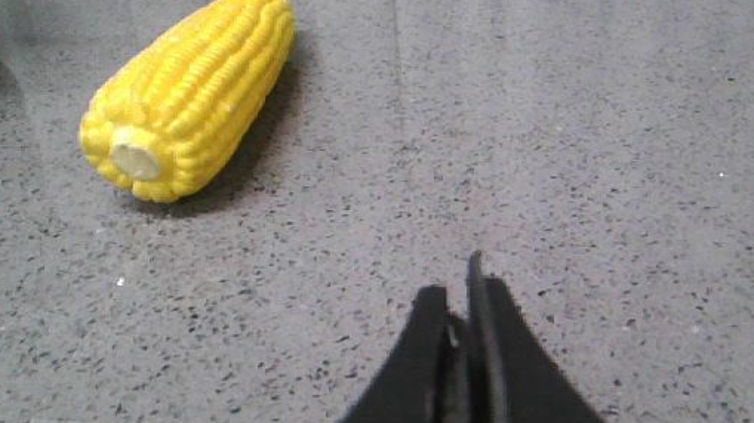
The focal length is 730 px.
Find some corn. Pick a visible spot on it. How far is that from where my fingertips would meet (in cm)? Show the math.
Where the fingertips would meet: pixel (469, 339), depth ≈ 11.7 cm
Corn: pixel (188, 93), depth ≈ 26.3 cm
Ahead = object depth − fingertip depth = 26.3 − 11.7 = 14.6 cm
Right of the fingertips ≈ -9.7 cm
Down from the fingertips ≈ -4.8 cm
Total distance = √(ahead² + right² + down²) = √(14.6² + (-9.7)² + (-4.8)²) = 18.2 cm
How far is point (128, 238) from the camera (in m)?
0.260
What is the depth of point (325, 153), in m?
0.312
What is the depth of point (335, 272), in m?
0.243
